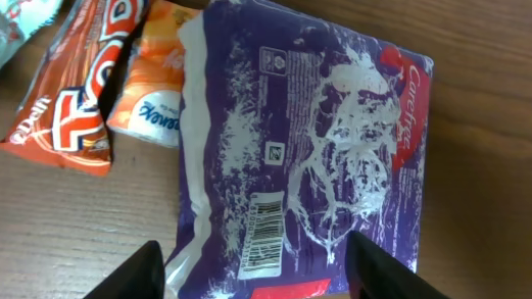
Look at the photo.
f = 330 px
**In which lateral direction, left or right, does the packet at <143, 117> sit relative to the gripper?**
Left

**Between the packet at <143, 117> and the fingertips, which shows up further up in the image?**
The packet at <143, 117>

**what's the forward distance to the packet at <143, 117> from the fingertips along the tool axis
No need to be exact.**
Around 8cm

